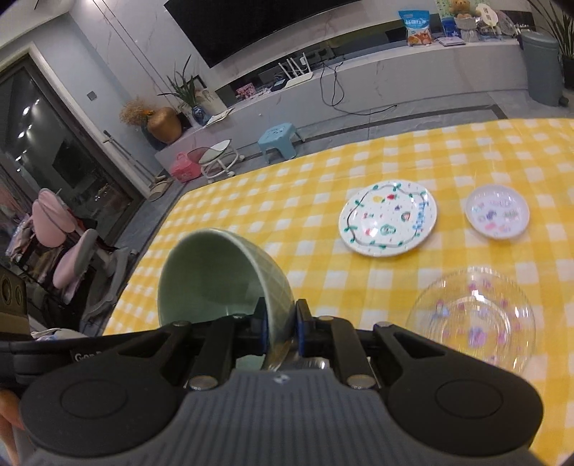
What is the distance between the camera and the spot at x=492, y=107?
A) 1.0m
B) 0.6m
A) 1.0m
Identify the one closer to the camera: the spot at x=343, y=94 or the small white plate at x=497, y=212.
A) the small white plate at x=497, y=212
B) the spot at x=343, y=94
A) the small white plate at x=497, y=212
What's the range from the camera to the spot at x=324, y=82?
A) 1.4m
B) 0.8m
A) 1.4m
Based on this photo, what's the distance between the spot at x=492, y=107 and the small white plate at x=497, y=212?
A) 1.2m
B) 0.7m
A) 1.2m
